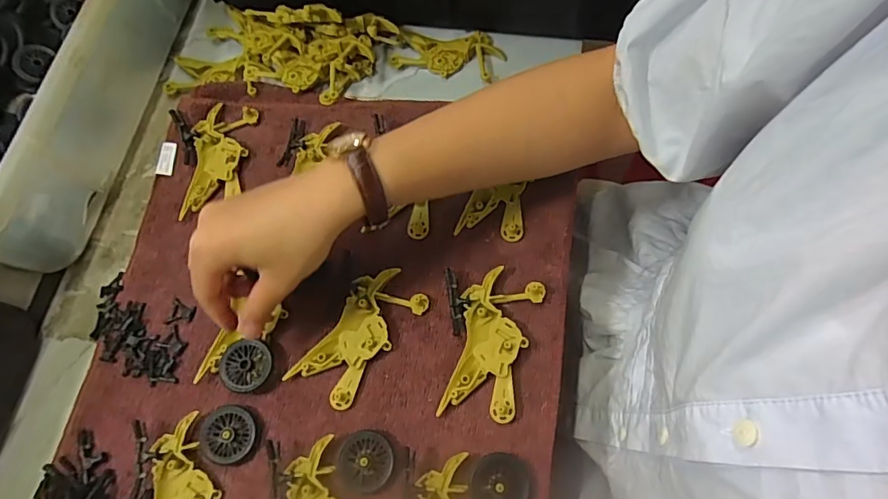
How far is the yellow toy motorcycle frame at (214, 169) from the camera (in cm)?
42.6
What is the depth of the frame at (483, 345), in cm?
34.4
